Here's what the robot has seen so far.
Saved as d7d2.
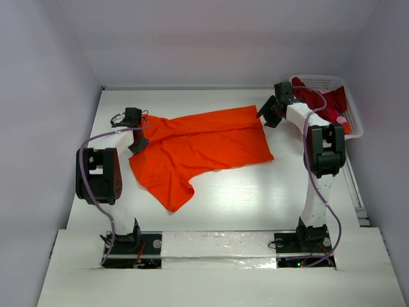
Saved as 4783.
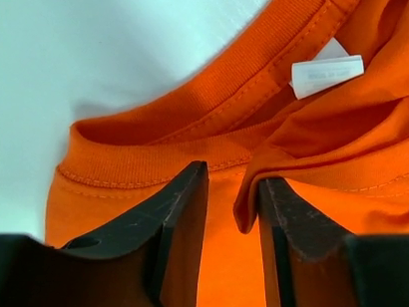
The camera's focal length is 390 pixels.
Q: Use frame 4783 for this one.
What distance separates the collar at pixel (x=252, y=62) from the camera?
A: Around 5.8 in.
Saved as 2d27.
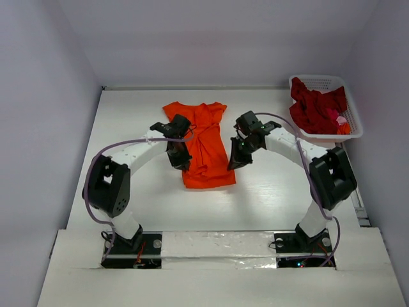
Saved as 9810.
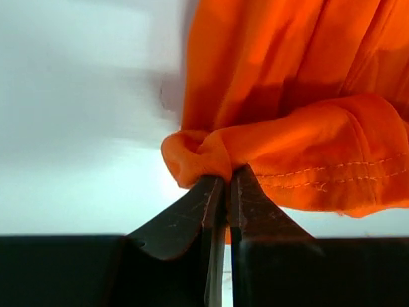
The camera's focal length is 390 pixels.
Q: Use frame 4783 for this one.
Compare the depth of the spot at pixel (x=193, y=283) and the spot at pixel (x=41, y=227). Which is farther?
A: The spot at pixel (x=41, y=227).
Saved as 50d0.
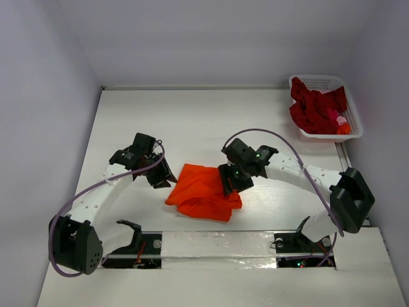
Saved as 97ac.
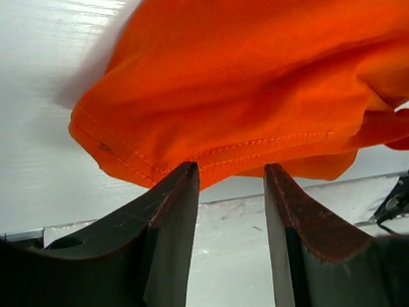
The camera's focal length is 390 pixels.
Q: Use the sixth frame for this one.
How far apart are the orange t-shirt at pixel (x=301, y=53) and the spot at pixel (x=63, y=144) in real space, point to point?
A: Around 5.8 in.
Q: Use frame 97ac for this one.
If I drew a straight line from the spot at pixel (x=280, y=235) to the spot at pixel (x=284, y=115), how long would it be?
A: Around 4.9 in.
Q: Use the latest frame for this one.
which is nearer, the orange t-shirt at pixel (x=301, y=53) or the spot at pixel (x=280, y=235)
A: The spot at pixel (x=280, y=235).
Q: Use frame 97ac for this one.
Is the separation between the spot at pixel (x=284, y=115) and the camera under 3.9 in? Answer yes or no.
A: No.
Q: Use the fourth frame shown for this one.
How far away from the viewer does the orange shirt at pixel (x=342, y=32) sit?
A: Around 6.4 in.
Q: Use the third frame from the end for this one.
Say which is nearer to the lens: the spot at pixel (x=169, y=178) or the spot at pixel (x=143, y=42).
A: The spot at pixel (x=143, y=42).
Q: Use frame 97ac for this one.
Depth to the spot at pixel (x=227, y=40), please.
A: Around 7.3 in.
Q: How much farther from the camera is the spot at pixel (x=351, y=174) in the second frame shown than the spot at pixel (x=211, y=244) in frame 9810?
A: 2.3 in.
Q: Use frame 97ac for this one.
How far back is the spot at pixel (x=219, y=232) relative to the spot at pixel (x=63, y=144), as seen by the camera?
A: Around 5.6 in.
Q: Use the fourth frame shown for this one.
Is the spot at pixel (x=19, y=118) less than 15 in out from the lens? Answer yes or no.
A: Yes.
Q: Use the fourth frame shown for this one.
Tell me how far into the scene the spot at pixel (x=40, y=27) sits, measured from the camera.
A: Around 6.3 in.
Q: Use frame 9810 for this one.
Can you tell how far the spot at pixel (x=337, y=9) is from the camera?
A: Around 6.2 in.
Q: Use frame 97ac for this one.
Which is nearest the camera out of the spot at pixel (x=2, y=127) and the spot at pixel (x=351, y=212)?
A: The spot at pixel (x=2, y=127).
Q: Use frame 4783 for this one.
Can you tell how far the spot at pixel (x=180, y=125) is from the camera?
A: Around 6.3 in.
